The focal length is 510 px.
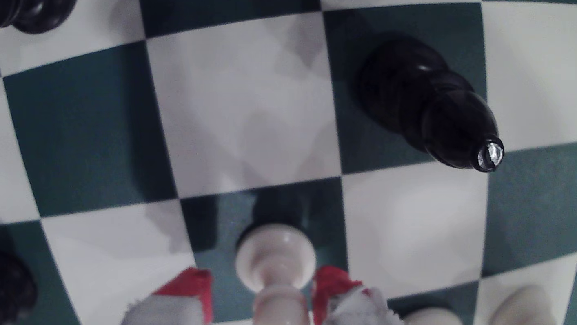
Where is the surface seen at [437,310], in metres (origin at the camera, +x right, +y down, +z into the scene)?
(0.040, 0.039, 0.124)

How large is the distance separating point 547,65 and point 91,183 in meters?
0.11

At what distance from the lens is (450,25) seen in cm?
9.9

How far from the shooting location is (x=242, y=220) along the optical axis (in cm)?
11.2

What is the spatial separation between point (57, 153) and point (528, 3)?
113 mm

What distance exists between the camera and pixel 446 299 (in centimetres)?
12.5

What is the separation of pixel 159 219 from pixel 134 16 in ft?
0.15

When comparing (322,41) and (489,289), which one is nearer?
(322,41)

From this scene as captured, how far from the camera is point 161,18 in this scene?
9.5 cm

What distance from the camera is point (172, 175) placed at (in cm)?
10.7

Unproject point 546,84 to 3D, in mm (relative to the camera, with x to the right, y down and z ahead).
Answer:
(62, -19, 104)

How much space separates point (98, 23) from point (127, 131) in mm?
24

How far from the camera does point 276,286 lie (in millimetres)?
100

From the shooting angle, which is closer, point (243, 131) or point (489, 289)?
point (243, 131)

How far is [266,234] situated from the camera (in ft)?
0.36

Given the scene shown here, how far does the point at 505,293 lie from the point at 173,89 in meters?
0.10

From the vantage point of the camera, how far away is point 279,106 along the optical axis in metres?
0.10

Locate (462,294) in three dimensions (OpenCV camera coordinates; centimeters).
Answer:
(4.7, 3.5, 12.5)

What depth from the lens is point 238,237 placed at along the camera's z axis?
0.372ft

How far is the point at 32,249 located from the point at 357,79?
3.48 inches

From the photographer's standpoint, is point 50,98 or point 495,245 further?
point 495,245
